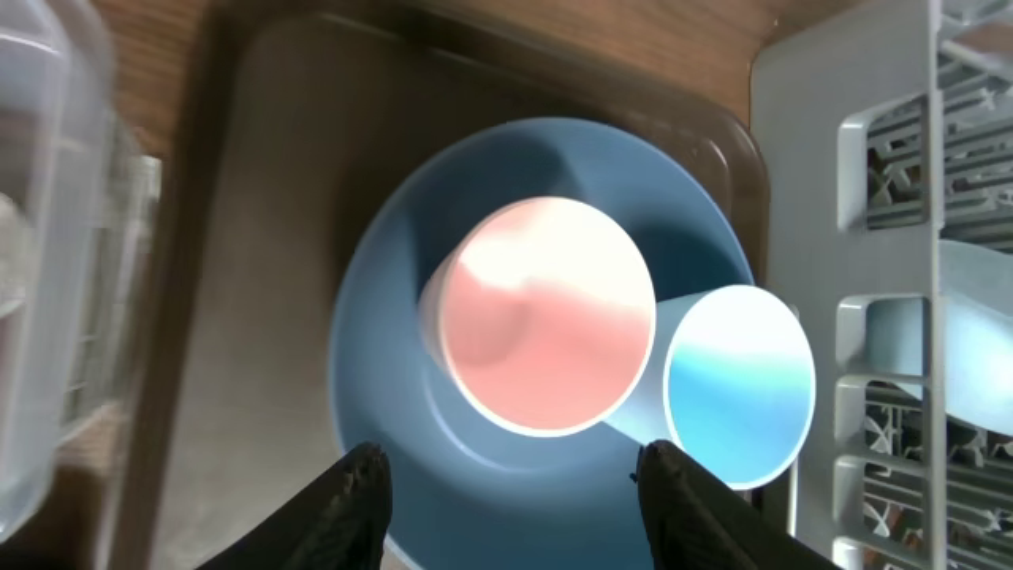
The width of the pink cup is 76 mm.
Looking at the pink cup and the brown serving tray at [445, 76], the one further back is the brown serving tray.
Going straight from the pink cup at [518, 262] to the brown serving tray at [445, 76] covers 103 mm.
